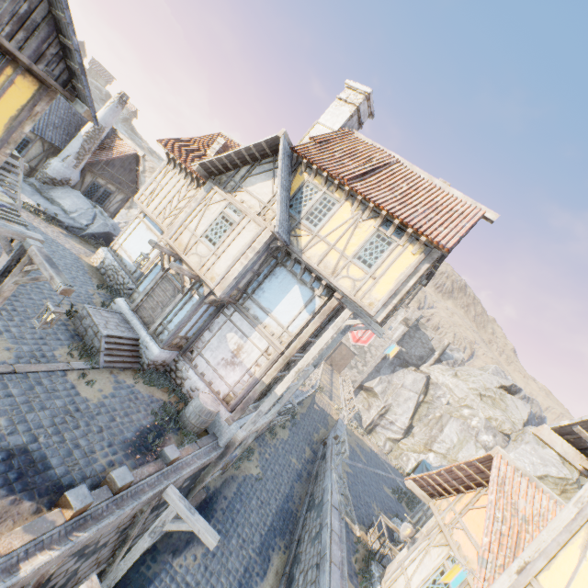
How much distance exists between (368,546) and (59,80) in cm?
1842

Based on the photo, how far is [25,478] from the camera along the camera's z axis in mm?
5582

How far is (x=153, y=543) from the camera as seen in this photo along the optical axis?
9.30 metres

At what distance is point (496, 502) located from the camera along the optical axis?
7.41 metres

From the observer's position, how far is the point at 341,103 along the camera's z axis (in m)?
13.4

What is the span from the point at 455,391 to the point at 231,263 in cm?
4159

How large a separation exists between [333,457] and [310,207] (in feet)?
45.2

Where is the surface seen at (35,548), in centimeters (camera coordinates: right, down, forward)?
(-426, 419, 484)

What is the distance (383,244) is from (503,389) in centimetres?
4623

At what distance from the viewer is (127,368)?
1035cm

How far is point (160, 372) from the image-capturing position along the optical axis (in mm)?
11281

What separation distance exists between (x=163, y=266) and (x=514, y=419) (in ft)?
148

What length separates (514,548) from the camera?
22.5ft

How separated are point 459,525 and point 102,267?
59.3 ft

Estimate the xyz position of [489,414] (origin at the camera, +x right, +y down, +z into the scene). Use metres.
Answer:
(24.82, 15.36, 37.38)

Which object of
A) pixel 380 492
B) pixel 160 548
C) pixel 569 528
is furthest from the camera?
pixel 380 492

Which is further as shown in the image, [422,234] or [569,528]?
[422,234]

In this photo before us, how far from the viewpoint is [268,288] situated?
447 inches

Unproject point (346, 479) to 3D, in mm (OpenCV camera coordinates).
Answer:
(2830, 9918, 15750)

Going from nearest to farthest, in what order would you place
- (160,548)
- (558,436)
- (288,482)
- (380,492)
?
(558,436)
(160,548)
(288,482)
(380,492)

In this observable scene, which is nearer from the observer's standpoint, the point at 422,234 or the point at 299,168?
the point at 422,234

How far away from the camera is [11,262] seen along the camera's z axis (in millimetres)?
6723

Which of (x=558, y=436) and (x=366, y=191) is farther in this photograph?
(x=366, y=191)
